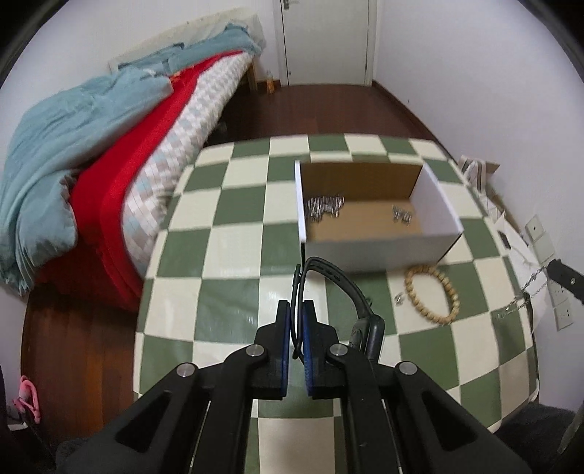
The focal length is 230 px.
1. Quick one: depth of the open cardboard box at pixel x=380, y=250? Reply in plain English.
The depth is 0.213 m.
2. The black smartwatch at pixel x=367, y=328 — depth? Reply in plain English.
It's roughly 0.101 m from the lens.
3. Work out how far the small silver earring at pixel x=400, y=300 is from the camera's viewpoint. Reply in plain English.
Somewhere near 0.230 m.
